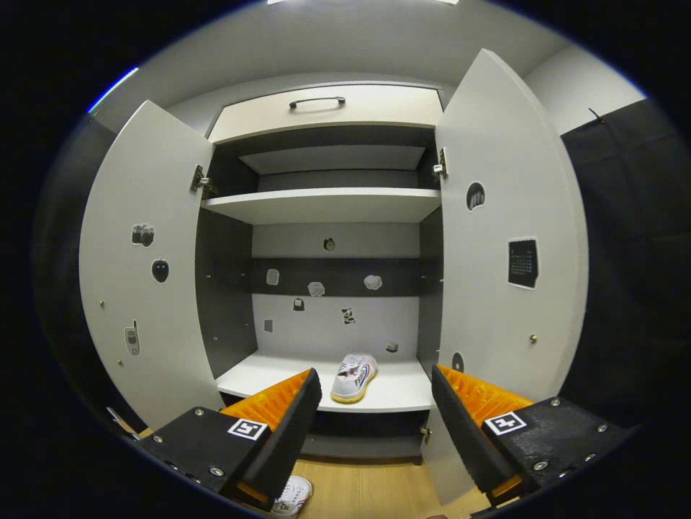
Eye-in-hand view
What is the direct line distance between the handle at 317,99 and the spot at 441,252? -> 0.452 metres
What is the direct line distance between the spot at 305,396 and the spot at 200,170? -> 0.497 metres
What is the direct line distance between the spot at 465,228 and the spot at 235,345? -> 0.613 metres
